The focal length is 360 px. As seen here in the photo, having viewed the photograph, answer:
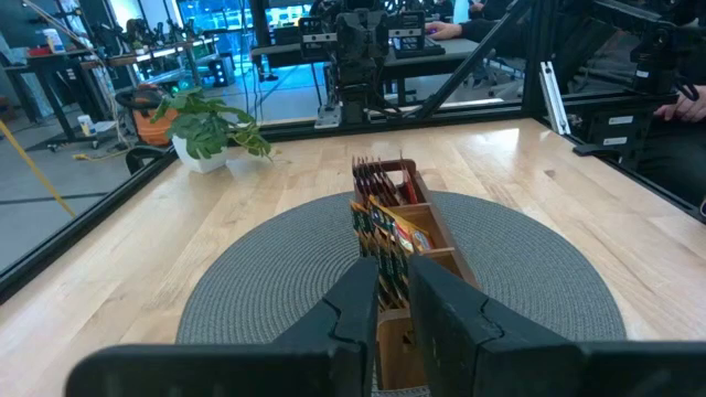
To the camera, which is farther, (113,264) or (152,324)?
(113,264)

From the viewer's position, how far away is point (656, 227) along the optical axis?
1.208ft

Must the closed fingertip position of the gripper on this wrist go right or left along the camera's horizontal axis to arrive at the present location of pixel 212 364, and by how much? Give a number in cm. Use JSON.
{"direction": "left", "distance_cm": 2.4}

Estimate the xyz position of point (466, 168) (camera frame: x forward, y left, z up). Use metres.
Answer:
(0.539, -0.166, 0.051)

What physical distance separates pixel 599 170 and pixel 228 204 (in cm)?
52.5

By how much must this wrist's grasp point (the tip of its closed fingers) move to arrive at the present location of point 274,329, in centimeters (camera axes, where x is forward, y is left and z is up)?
(18.5, 7.8, -8.6)

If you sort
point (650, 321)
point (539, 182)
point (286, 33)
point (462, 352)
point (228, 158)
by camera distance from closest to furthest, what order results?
point (462, 352) → point (650, 321) → point (539, 182) → point (228, 158) → point (286, 33)

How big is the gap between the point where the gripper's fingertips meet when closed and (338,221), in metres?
0.33

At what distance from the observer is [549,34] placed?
2.241 feet

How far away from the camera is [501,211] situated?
41.4 cm

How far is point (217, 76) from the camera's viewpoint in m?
3.59

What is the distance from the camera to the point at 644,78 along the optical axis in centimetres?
79.4

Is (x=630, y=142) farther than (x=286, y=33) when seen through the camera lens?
No

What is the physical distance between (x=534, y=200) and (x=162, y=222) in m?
0.49

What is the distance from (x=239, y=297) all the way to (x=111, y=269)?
176 mm

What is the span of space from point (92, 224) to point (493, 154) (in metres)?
0.60

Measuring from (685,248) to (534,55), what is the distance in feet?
1.65

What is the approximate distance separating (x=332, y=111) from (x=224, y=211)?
0.41m

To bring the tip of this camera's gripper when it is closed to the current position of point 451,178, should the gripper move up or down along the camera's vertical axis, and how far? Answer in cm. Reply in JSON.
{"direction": "up", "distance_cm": 5.3}

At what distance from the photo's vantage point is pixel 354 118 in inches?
29.49

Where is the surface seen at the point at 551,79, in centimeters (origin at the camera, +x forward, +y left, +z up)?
(68.9, -37.9, 23.7)

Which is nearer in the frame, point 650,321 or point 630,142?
point 650,321

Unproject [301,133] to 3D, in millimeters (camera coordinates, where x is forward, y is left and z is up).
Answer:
(750, 114, 143)

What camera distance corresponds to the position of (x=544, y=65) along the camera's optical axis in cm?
70.2

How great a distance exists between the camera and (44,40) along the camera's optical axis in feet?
10.50

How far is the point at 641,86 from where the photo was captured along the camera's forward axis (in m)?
0.80

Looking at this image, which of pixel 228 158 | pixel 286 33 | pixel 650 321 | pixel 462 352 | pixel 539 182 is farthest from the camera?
pixel 286 33
